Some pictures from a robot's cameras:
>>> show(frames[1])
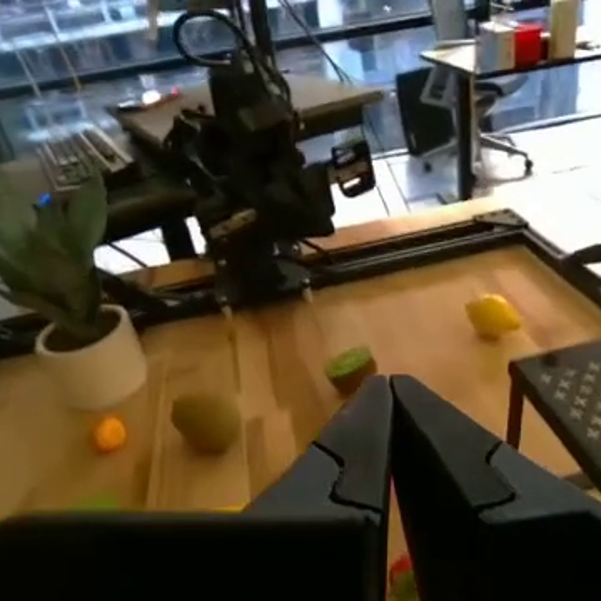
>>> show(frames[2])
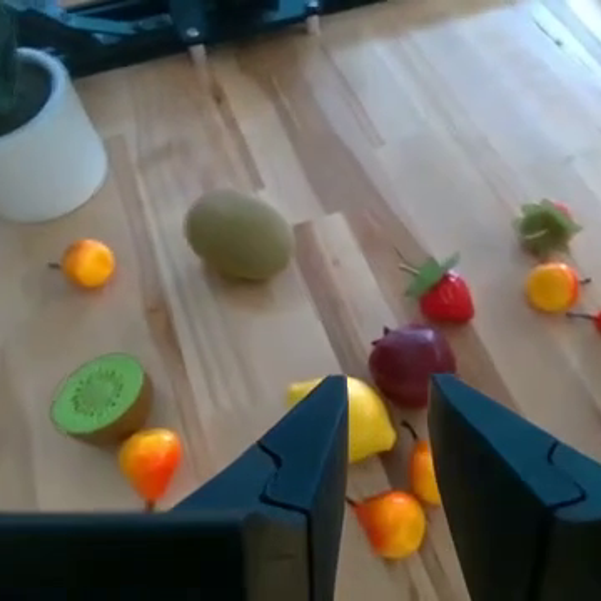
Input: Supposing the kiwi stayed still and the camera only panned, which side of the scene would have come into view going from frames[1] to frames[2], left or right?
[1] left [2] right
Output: 2
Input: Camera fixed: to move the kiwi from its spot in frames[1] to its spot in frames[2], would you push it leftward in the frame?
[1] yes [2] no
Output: 1
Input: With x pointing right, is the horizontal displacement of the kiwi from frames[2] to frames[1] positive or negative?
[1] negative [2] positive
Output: 2
